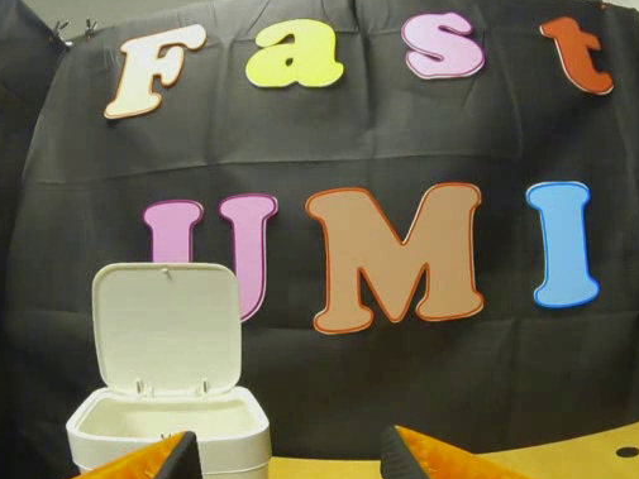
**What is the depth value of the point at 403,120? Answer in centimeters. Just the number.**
77.4

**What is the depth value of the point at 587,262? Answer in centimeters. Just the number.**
66.6

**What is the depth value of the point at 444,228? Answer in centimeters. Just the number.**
71.9

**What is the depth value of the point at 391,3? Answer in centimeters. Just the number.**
82.9

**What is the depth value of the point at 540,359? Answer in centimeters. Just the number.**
67.0

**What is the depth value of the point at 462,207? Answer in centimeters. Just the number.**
71.7

